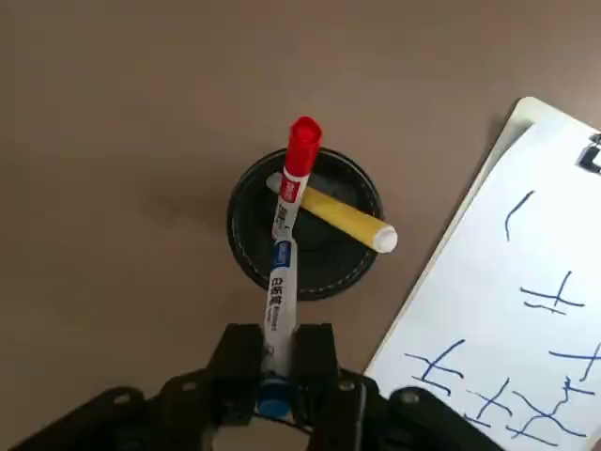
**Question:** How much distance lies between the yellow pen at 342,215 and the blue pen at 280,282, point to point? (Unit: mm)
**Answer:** 55 millimeters

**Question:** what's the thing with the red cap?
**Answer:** It's a marker pen.

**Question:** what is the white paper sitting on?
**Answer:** The paper is on a clipboard.

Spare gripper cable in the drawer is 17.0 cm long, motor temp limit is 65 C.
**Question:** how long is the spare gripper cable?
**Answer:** 17.0 cm

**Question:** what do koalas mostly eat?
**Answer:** Eucalyptus leaves

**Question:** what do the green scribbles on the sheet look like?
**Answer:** The scribbles are blue, not green, and look like rough crossing strokes.

